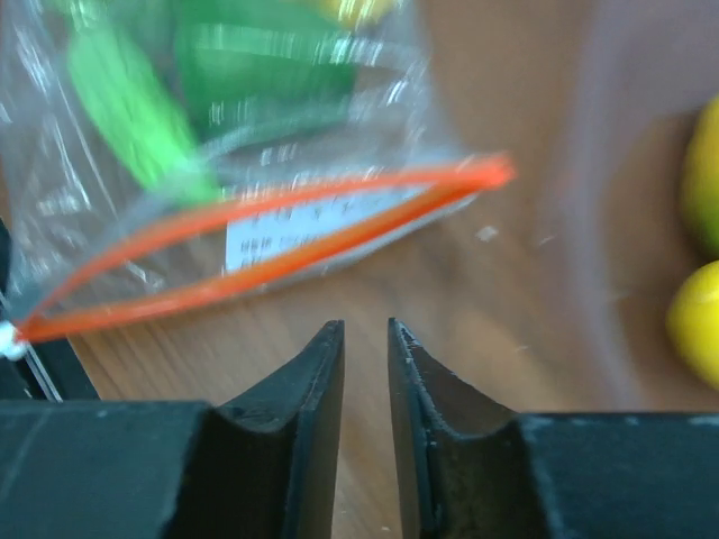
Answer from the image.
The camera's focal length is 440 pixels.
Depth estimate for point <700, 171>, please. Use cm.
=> ~23 cm
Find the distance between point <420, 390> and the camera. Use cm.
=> ~9 cm
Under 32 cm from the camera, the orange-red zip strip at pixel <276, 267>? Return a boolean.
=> true
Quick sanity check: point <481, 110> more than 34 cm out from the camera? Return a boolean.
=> false
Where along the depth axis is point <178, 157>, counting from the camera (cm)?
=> ~23 cm
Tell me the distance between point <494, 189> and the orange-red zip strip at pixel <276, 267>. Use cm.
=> ~13 cm
